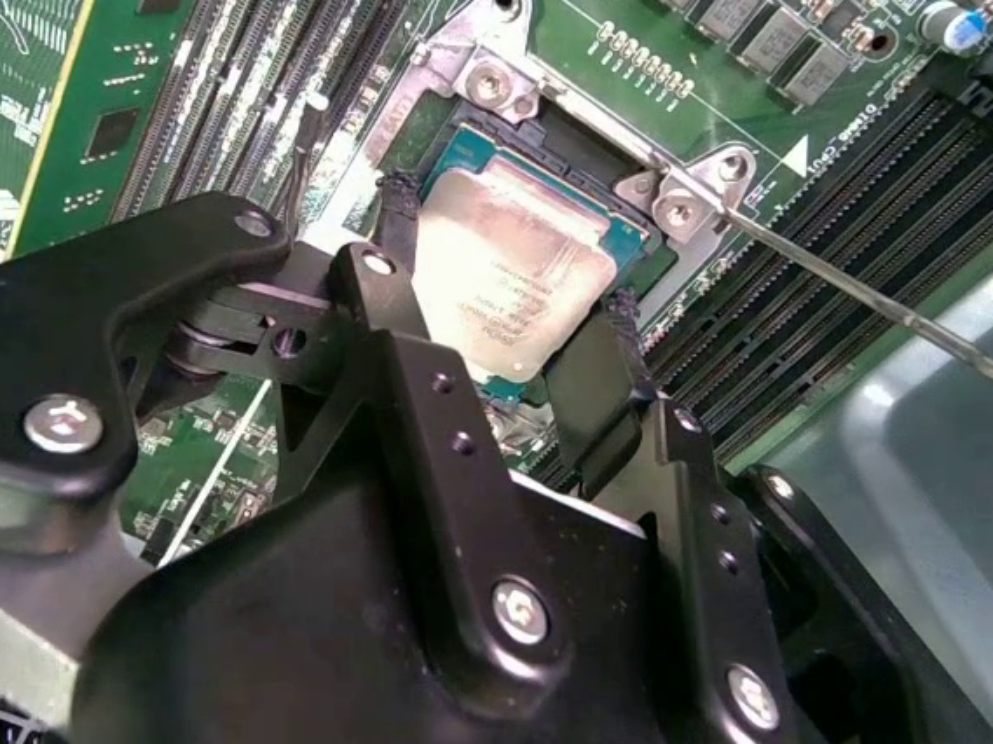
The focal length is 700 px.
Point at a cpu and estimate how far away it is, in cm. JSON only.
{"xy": [501, 248], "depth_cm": 14.2}
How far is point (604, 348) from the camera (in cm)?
14.1
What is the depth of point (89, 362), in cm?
6.8
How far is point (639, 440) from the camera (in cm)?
11.9
